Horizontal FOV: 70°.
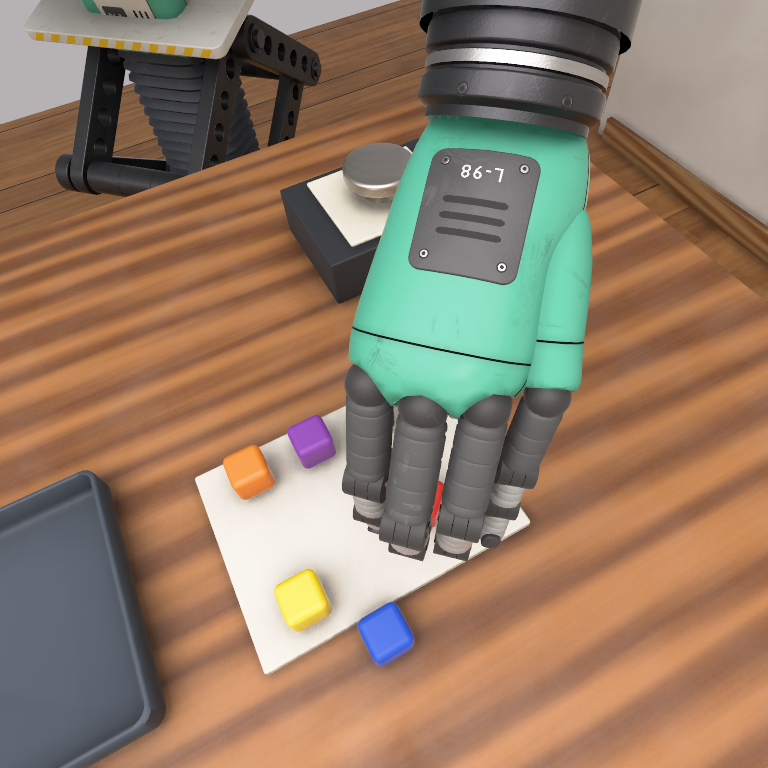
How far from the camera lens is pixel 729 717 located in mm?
316

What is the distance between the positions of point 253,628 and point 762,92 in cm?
169.5

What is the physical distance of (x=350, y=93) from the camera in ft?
6.99

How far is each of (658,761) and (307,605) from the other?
0.22m

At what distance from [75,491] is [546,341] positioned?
0.38 metres

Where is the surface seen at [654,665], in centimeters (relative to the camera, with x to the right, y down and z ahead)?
(16.6, 17.2, 33.2)

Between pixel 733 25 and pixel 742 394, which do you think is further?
pixel 733 25

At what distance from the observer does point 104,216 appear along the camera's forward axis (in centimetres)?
59.5

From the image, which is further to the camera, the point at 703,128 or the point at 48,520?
the point at 703,128

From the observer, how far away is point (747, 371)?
441mm

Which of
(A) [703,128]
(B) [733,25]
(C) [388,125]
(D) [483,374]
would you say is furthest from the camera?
(A) [703,128]

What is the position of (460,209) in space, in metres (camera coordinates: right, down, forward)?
(0.024, -0.054, 0.167)

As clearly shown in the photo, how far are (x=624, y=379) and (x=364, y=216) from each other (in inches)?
10.39

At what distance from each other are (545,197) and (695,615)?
311 mm

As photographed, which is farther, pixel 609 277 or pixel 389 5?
pixel 389 5

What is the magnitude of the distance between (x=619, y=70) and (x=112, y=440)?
189.9 centimetres

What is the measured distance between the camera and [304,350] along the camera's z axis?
1.571 feet

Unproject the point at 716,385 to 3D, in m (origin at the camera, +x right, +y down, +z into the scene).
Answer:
(0.267, 0.001, 0.436)

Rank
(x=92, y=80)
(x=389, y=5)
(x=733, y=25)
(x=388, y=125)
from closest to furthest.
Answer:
(x=388, y=125)
(x=92, y=80)
(x=733, y=25)
(x=389, y=5)

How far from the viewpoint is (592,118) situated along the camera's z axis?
0.537 ft

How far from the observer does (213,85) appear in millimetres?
709

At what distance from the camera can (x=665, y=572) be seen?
1.184 feet

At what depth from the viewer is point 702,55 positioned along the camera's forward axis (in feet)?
4.77
